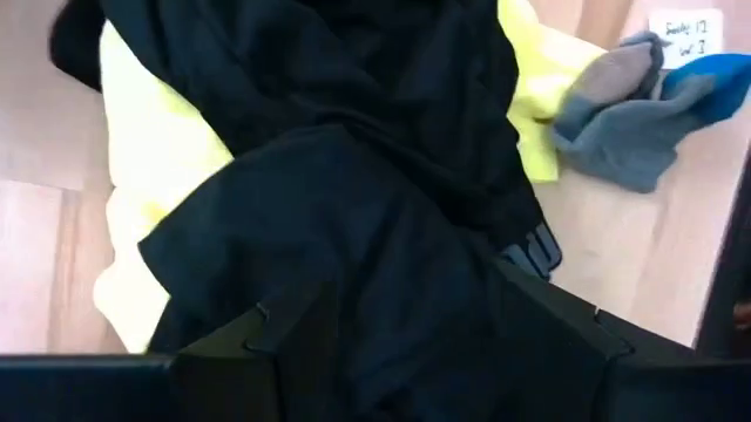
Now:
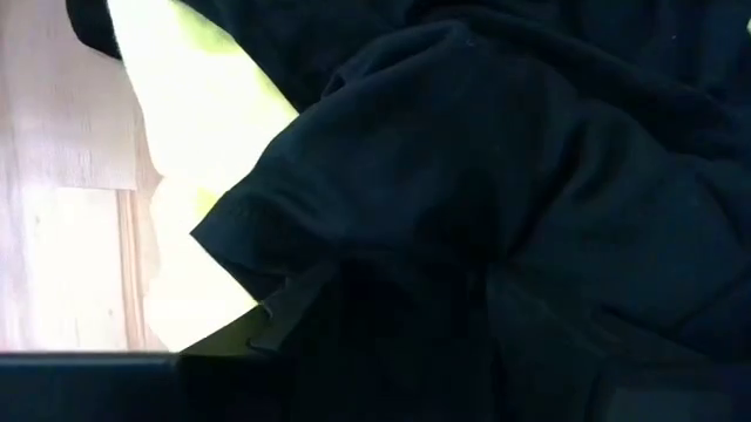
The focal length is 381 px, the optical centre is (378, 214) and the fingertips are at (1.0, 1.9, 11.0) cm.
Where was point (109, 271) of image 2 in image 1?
[44, 257]
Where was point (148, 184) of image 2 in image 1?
[95, 188]
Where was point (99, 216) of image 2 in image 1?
[43, 210]
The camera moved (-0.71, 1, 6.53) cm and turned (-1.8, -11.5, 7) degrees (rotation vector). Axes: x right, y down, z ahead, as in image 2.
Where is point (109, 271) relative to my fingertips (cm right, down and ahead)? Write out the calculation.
Same point in image 1: (44, 257)
Lens distortion: small
With the camera's turn undone = (44, 257) rotated by (1.8, 11.5, -7) degrees = (167, 271)
Disparity in x = 167 - 109 = 58 px
Pixels from centre = 167 - 378 = -211 px
Depth = (focal length * move right - pixels from centre * move ahead) / disparity = (381 * (-0.71) - (-211) * 6.53) / 58 = (-270.51 - (-1377.83)) / 58 = 1107.32 / 58 = 19.1 cm
Right of the camera = (x - centre x) * depth / focal length = (109 - 378) * 19.1 / 381 = -13.5 cm
Down from the camera = (y - centre y) * depth / focal length = (271 - 214) * 19.1 / 381 = 2.9 cm
From the fingertips = (right, down, depth) - fingertips = (-13.5, 2.9, 19.1) - (1.0, 1.9, 11.0) = (-14.5, 1.0, 8.1) cm
Between the fingers? no
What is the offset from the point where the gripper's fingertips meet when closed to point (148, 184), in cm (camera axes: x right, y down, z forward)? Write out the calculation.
Same point in image 1: (95, 188)
Lens distortion: small
With the camera's turn undone = (95, 188) rotated by (1.8, 11.5, -7) degrees = (198, 206)
Disparity in x = 198 - 148 = 50 px
Pixels from centre = 198 - 378 = -180 px
Depth = (focal length * move right - pixels from centre * move ahead) / disparity = (381 * (-0.71) - (-180) * 6.53) / 50 = (-270.51 - (-1175.4)) / 50 = 904.89 / 50 = 18.1 cm
Right of the camera = (x - centre x) * depth / focal length = (148 - 378) * 18.1 / 381 = -10.9 cm
Down from the camera = (y - centre y) * depth / focal length = (184 - 214) * 18.1 / 381 = -1.4 cm
From the fingertips = (right, down, depth) - fingertips = (-10.9, -1.4, 18.1) - (1.0, 1.9, 11.0) = (-11.9, -3.3, 7.1) cm
Between the fingers? no
